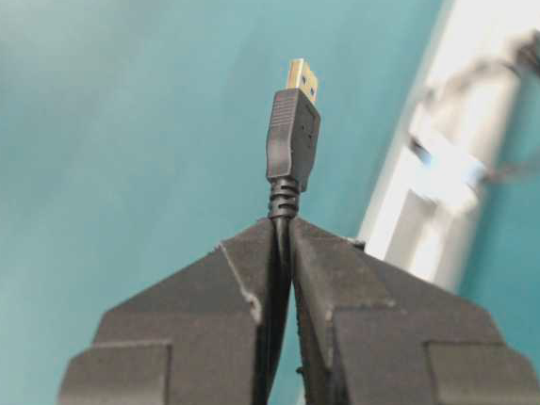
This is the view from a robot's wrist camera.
[request] What distance is the spot at pixel (223, 81) from the camera at? I need it in mm. Number only.
[reply] 248
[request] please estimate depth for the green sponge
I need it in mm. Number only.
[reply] not in this picture
[request] The spot at pixel (134, 198) — depth? I need it in mm. Number only.
[reply] 223
[request] Where in the image can you see the plug?
[reply] (293, 136)
